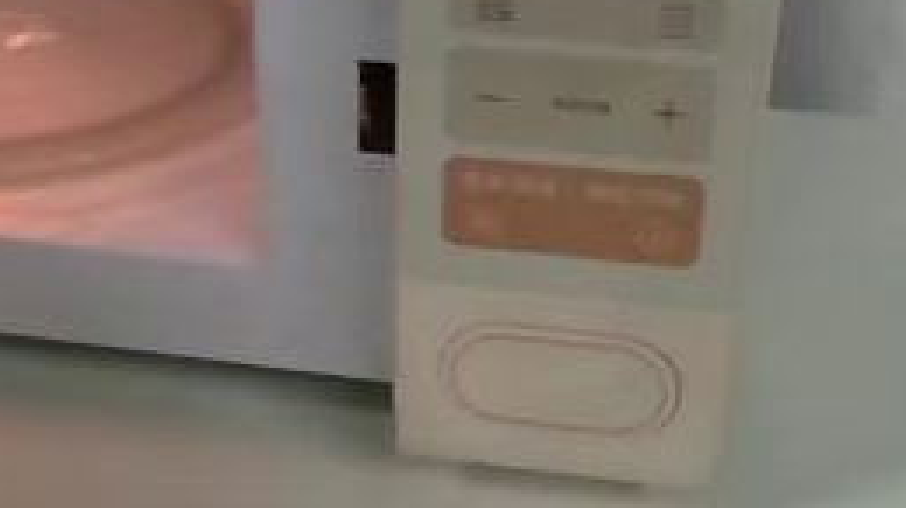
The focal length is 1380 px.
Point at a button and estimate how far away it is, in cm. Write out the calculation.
Location: (512, 373)
Edge pixels: (440, 367), (681, 391)
Size in the image = sqrt((681 - 440)^2 + (391 - 367)^2) = 242 px
Physical size: about 5.8 cm
Distance = focal length * physical size / size in the image = 1380 * 5.8 / 242 = 33.1 cm
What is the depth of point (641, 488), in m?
0.36
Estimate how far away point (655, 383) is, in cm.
32.7
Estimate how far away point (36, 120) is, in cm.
43.6
